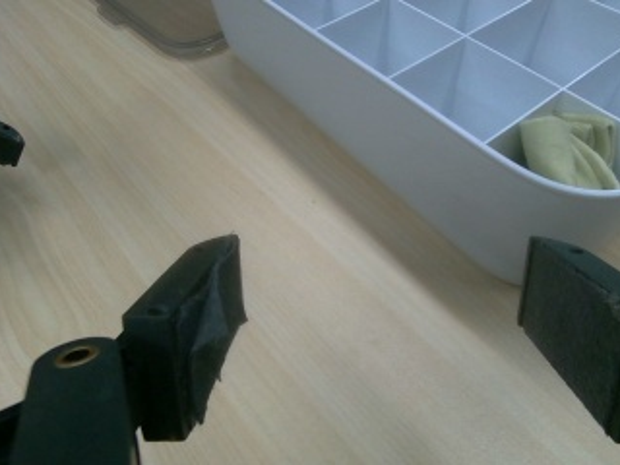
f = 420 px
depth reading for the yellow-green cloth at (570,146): 16.9cm
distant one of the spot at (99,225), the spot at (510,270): The spot at (99,225)
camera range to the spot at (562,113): 19.4cm
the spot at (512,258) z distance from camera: 17.5cm
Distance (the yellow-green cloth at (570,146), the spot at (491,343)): 9.2cm
